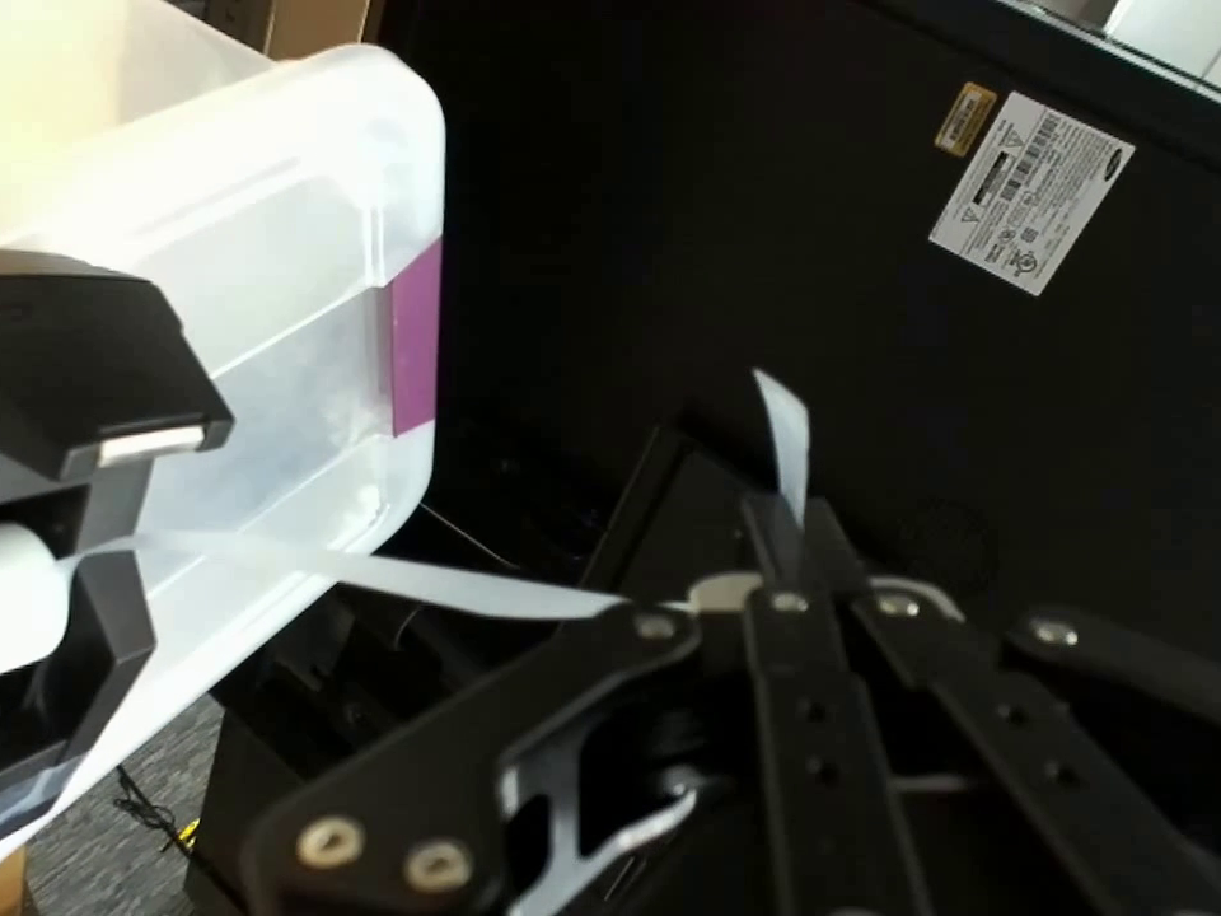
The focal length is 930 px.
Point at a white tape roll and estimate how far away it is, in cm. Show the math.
Pixel: (14, 583)
Endpoints: (1, 524), (30, 663)
Span in pixels = √((30 - 1)² + (663 - 524)²) = 142 px
True span ≈ 3.5 cm
Depth = focal length × true span / span in pixels = 930 × 3.5 / 142 = 22.9 cm
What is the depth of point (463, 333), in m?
0.769
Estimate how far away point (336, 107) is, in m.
0.288
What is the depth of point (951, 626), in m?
0.123
